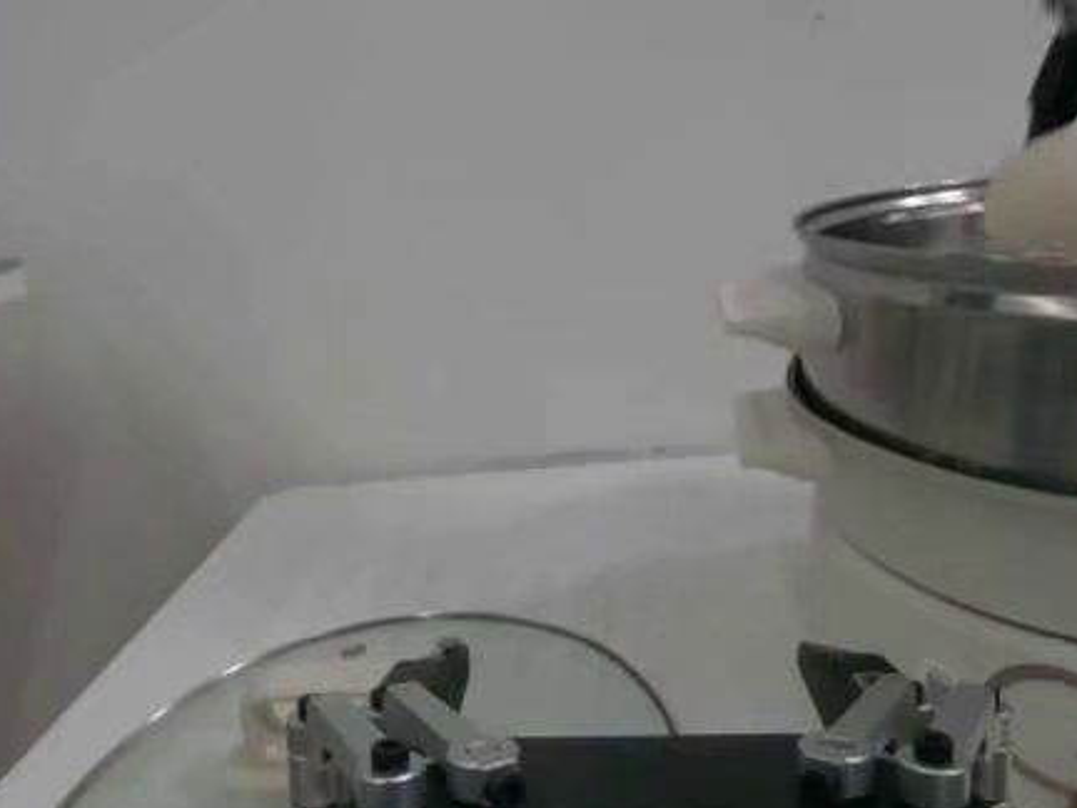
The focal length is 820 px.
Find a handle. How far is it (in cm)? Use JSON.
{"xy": [776, 307], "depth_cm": 32.7}
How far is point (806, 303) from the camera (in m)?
0.324
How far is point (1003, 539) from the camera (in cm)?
27.9
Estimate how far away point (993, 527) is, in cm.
28.0
